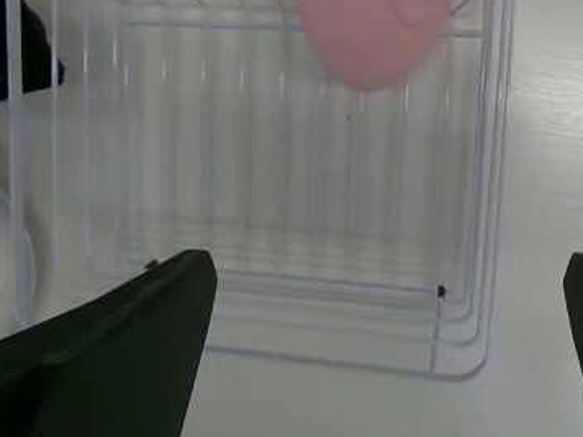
Query: Distance, pixel (154, 372) to pixel (582, 195)? I need it in centimeters. Roughly is fine.
Result: 40 cm
Query: Distance, pixel (192, 342) to pixel (303, 51)? I need it in centimeters. Roughly is fine.
Result: 37 cm
Query: Distance, pixel (354, 135) to pixel (485, 380)? I need it in centimeters. Roughly is fine.
Result: 21 cm
Query: Estimate how far from the lens pixel (125, 261) is. I need it in centimeters. Roughly is fine.
Result: 56 cm
Query: Pixel (154, 372) vs pixel (582, 195): is the first one farther from the camera?
Result: no
